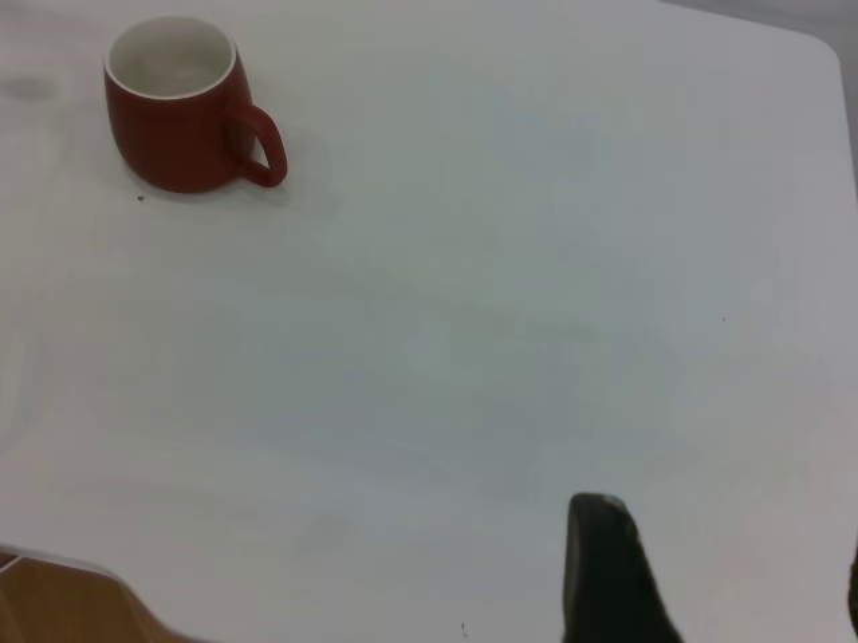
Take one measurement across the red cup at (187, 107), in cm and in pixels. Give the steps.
True size ≈ 9.3 cm
Opposite edges: (110, 123), (250, 95)
Apparent size = √((250 - 110)² + (123 - 95)²) = 143 px
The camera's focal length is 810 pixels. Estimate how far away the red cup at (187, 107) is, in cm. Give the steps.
Depth = focal length × true size / apparent size = 810 × 9.3 / 143 = 52.7 cm
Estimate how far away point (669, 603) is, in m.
0.466
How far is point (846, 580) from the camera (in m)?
0.483
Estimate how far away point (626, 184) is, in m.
0.624
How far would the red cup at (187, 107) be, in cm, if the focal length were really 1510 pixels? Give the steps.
Depth = focal length × true size / apparent size = 1510 × 9.3 / 143 = 98.2 cm
